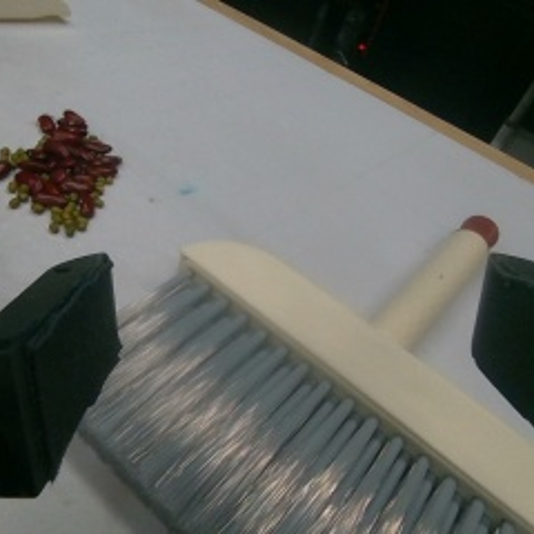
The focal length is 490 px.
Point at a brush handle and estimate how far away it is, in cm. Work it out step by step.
Pixel: (443, 277)
Opposite edges: (425, 266), (456, 294)
Size in the image = sqrt((456 - 425)^2 + (294 - 266)^2) = 42 px
True size ≈ 2.1 cm
Depth = focal length * true size / size in the image = 490 * 2.1 / 42 = 24.5 cm
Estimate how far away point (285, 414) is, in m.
0.155
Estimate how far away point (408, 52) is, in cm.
175.2
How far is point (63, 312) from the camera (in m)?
0.075
